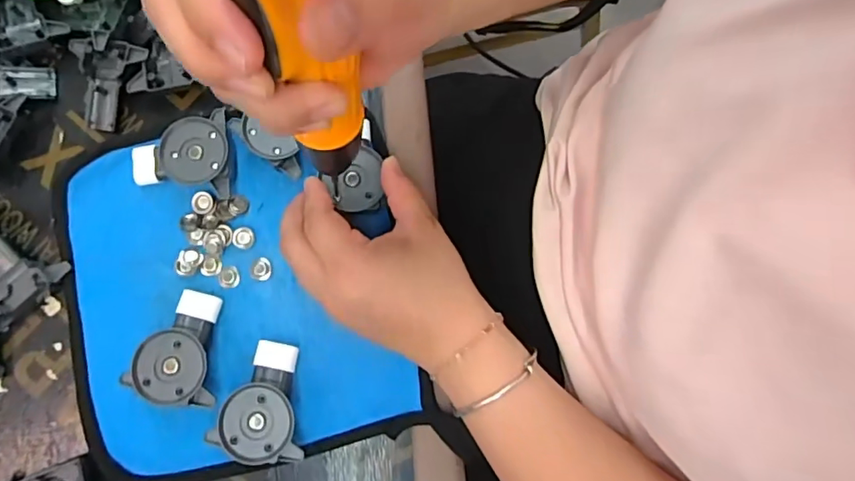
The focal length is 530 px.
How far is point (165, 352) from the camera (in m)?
0.31
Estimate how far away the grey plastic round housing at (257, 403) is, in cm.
31.7
